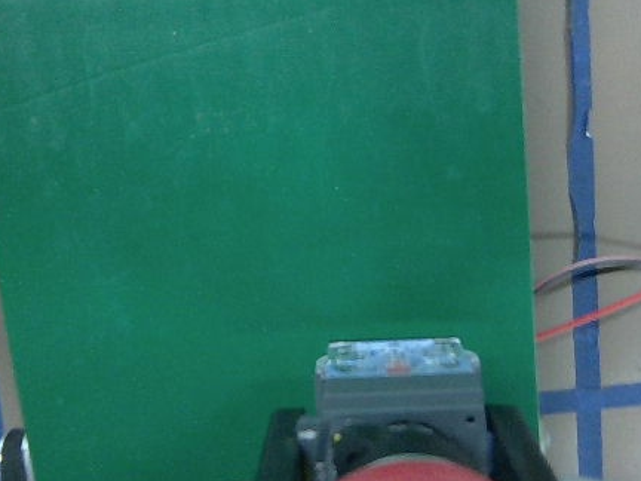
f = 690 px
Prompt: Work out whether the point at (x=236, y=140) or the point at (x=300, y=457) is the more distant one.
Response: point at (x=236, y=140)

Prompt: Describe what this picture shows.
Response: A close view from above of a large flat green panel on a pale surface marked with blue tape, with thin wires at the right and a dark gripper-like device with a red part at the bottom.

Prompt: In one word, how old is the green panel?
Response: Unknown

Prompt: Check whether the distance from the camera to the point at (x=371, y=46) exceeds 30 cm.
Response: no

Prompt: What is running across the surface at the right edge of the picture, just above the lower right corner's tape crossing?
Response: Thin wires, one of them red.

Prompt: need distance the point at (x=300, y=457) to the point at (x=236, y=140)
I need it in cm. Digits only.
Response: 8.7

